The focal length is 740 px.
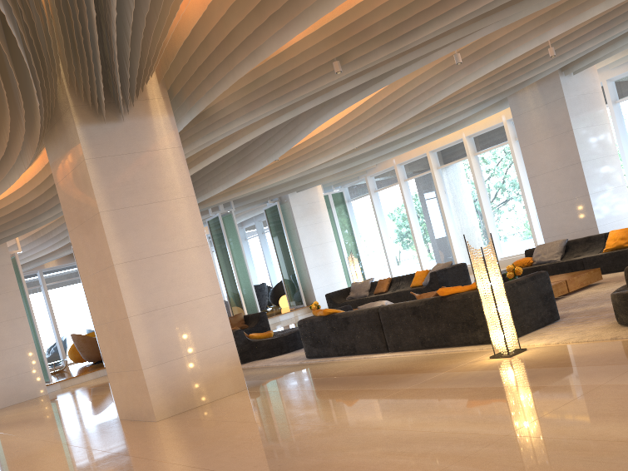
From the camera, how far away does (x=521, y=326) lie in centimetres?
755

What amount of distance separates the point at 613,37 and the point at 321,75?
17.0ft

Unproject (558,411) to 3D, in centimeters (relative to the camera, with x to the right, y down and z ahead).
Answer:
(153, 110, 453)

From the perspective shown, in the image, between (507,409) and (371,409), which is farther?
(371,409)

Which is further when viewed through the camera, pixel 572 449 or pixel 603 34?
pixel 603 34

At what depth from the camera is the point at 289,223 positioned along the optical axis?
21.9 m

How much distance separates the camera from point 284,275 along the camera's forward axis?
883 inches

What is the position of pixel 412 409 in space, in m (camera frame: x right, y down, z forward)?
(0.76, 1.35, 5.65)

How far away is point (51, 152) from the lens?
30.8ft

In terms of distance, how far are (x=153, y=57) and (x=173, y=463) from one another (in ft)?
15.2

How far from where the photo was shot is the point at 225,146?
12507 mm

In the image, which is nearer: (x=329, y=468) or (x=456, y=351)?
(x=329, y=468)

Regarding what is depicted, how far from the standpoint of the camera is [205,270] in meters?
9.13

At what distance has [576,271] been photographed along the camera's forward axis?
1057cm

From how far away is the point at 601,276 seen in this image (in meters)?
10.3

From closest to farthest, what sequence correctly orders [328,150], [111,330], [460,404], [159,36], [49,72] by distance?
[460,404] → [159,36] → [49,72] → [111,330] → [328,150]

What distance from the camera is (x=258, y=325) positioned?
16.4m

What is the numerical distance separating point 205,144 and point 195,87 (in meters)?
2.80

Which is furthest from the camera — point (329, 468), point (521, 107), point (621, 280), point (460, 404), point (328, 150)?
point (328, 150)

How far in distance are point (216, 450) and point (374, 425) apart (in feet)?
4.70

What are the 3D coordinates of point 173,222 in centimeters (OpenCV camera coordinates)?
(-171, -15, 901)

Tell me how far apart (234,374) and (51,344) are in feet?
57.3

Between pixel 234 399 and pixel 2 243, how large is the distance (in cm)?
977
